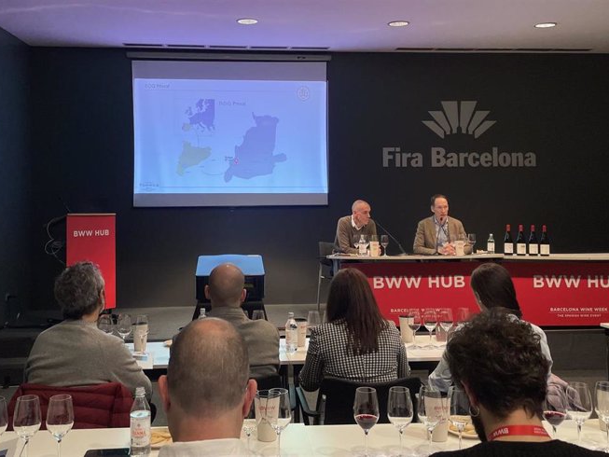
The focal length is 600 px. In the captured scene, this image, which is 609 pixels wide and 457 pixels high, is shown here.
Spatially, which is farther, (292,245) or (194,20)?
(292,245)

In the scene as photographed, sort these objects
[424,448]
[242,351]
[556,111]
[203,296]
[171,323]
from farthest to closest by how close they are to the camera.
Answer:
[556,111], [171,323], [203,296], [424,448], [242,351]

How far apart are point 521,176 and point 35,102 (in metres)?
6.44

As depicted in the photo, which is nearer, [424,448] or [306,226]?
[424,448]

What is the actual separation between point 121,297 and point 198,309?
11.1 feet

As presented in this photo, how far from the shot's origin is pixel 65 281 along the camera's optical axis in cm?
276

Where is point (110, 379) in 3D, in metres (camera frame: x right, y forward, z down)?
(-0.81, 2.51, 0.63)

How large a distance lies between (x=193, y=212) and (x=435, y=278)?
3.40m

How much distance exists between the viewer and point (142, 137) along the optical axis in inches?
300

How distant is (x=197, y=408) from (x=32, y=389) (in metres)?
1.16

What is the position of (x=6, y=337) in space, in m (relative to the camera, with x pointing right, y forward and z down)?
(-2.88, 5.82, 1.05)

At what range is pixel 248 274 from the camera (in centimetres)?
566

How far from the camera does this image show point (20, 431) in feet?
5.97

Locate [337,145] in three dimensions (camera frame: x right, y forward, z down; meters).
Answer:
(0.44, 8.01, -1.10)

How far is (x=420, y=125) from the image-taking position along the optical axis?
8112 mm

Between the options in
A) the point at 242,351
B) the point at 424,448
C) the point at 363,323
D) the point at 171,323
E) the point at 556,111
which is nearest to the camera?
the point at 242,351

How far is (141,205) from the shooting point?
7.68 meters

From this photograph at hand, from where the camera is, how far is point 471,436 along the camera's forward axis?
2.06 meters

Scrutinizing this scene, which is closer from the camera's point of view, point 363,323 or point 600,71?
point 363,323

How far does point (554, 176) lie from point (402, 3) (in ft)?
12.4

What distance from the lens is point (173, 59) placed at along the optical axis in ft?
25.1

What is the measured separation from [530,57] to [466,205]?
7.20 ft

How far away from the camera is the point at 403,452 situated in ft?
6.25
